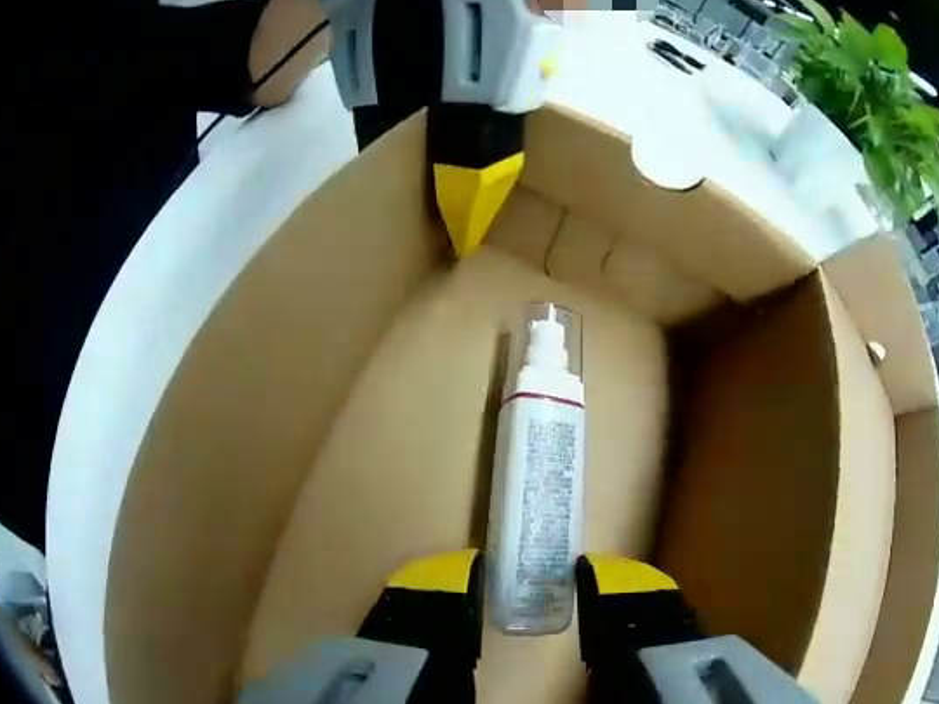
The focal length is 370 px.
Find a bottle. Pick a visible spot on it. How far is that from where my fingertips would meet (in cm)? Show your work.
Where the fingertips would meet: at (544, 543), depth ~ 12.8 cm
Bottle: at (536, 506), depth ~ 11.2 cm
Ahead = object depth - fingertip depth = 11.2 - 12.8 = -1.6 cm
Right of the fingertips ~ -0.4 cm
Down from the fingertips ~ -2.0 cm
Distance = sqrt(ahead**2 + right**2 + down**2) = sqrt((-1.6)**2 + (-0.4)**2 + (-2.0)**2) = 2.6 cm
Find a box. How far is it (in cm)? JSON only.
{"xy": [764, 461], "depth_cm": 11.1}
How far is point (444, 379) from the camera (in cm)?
15.0
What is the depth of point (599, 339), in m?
0.170
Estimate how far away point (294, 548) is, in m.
0.117
